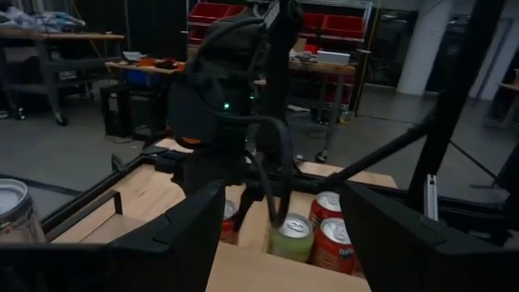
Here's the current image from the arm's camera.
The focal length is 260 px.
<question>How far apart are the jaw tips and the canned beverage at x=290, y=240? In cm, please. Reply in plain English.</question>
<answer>The Euclidean distance from the gripper fingertips to the canned beverage at x=290, y=240 is 26.4 centimeters.</answer>
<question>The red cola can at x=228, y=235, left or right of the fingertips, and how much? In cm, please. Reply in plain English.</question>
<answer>The TCP must translate sideways to align with the red cola can at x=228, y=235, by 5.6 centimeters left.</answer>
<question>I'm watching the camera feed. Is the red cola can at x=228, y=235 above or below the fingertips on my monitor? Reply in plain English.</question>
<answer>The red cola can at x=228, y=235 appears below the fingertips in the image.</answer>
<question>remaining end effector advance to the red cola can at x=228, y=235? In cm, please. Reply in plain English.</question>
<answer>Looking down the gripper's axis, the fingertips are behind the red cola can at x=228, y=235 by 20.3 centimeters.</answer>
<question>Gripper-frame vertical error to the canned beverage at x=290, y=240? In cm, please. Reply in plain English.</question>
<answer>The TCP, moving up or down in the gripper's own frame to center on the canned beverage at x=290, y=240, needs to go 18.0 centimeters down.</answer>
